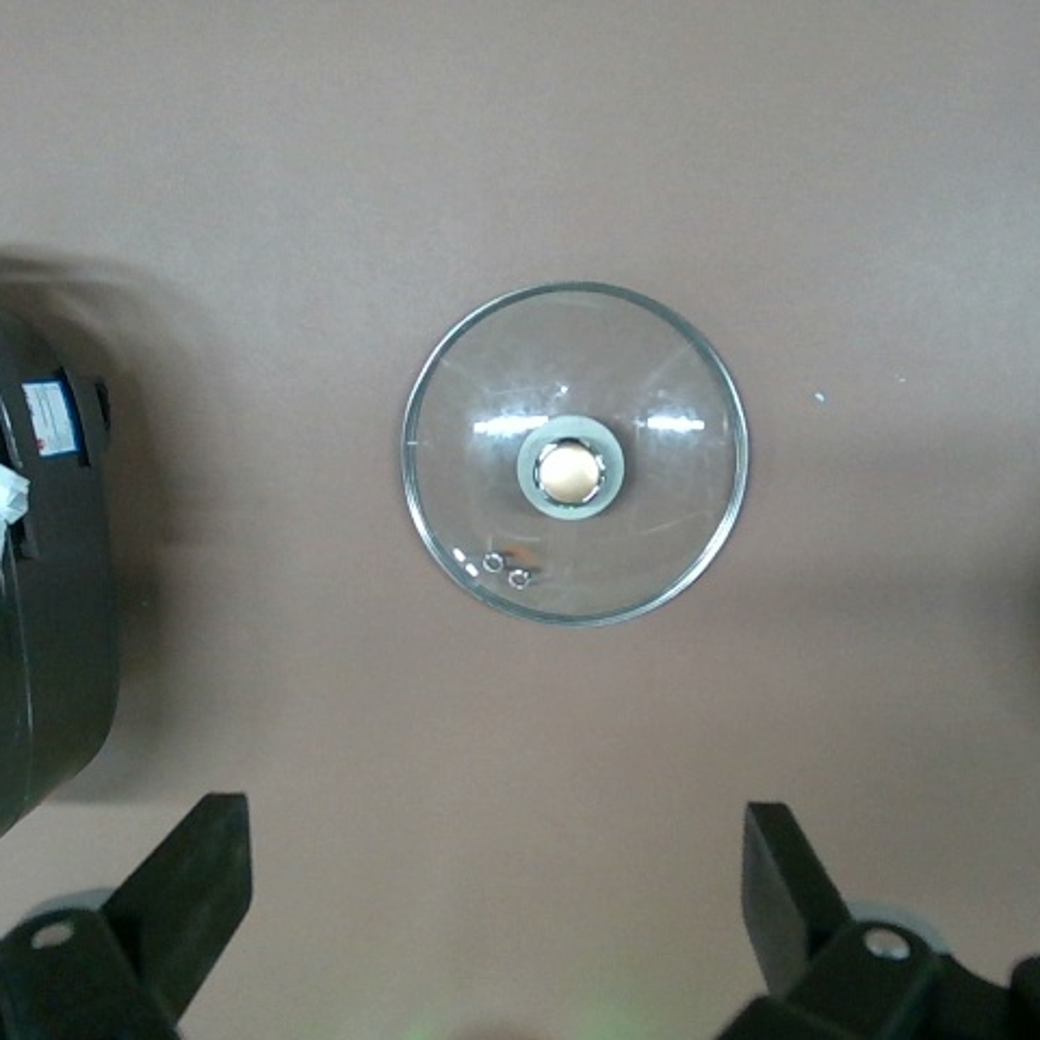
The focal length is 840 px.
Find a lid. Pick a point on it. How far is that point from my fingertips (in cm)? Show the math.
Where the fingertips would meet: pixel (497, 846), depth ≈ 16.4 cm
Lid: pixel (575, 423), depth ≈ 55.1 cm
Forward = object depth - fingertip depth = 55.1 - 16.4 = 38.7 cm
Right of the fingertips ≈ 2.6 cm
Down from the fingertips ≈ -13.1 cm
Total distance = √(forward² + right² + down²) = √(38.7² + 2.6² + (-13.1)²) = 40.9 cm
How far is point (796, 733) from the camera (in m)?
0.619
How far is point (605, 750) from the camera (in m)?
0.629
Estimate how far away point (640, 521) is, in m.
0.594
